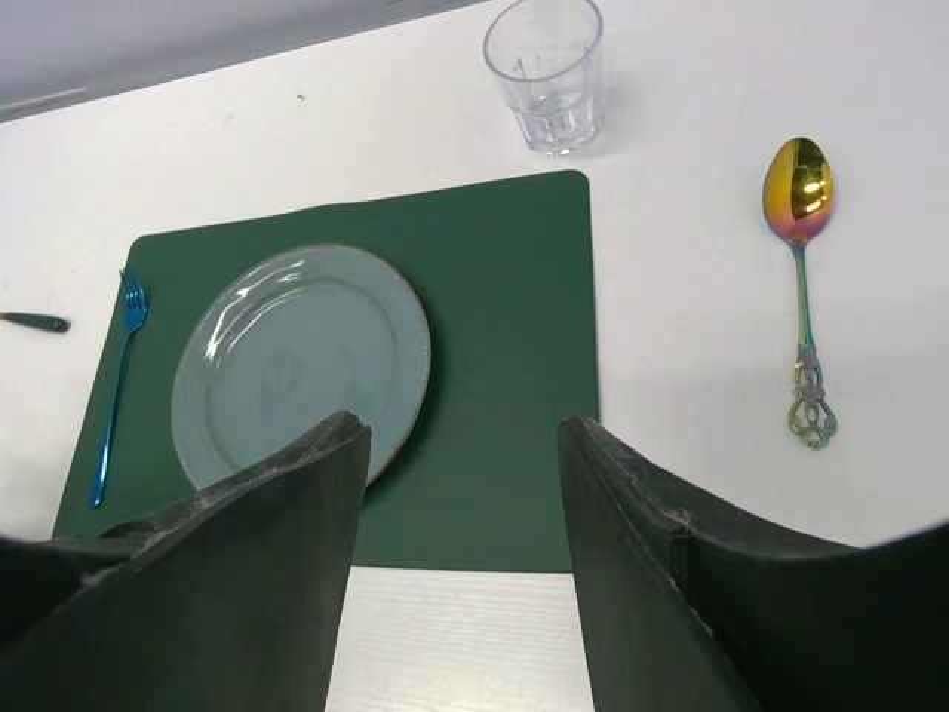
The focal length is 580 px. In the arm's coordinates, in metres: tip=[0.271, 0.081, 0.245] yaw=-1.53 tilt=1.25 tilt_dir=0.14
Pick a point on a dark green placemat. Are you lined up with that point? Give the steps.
Dark green placemat: at (493, 255)
Where the gripper would land, going straight down: (577, 515)
Error right in the picture: about -0.054 m
Error up in the picture: about 0.196 m
Picture right, in the arm's axes = (cos(yaw), sin(yaw)) = (cos(-1.53), sin(-1.53)) = (0.041, -0.999)
Picture up, in the arm's axes = (-sin(yaw), cos(yaw)) = (0.999, 0.041)
Move = error right * picture right + error up * picture up = -0.054 * (0.041, -0.999) + 0.196 * (0.999, 0.041) = (0.194, 0.062) m
New position = tip + move = (0.271, 0.081) + (0.194, 0.062) = (0.465, 0.143) m
Length of the move = sqrt(0.194^2 + 0.062^2) = 0.204 m
Lined up (within 0.02 m)? 0.204 >= 0.02, so no
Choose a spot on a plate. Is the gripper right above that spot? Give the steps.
Plate: at (318, 334)
Where the gripper would land, going straight down: (577, 515)
Error right in the picture: about -0.195 m
Error up in the picture: about 0.142 m
Picture right, in the arm's axes = (cos(yaw), sin(yaw)) = (cos(-1.53), sin(-1.53)) = (0.041, -0.999)
Picture up, in the arm's axes = (-sin(yaw), cos(yaw)) = (0.999, 0.041)
Move = error right * picture right + error up * picture up = -0.195 * (0.041, -0.999) + 0.142 * (0.999, 0.041) = (0.134, 0.201) m
New position = tip + move = (0.271, 0.081) + (0.134, 0.201) = (0.405, 0.282) m
Length of the move = sqrt(0.134^2 + 0.201^2) = 0.242 m
Lined up (within 0.02 m)? 0.242 >= 0.02, so no
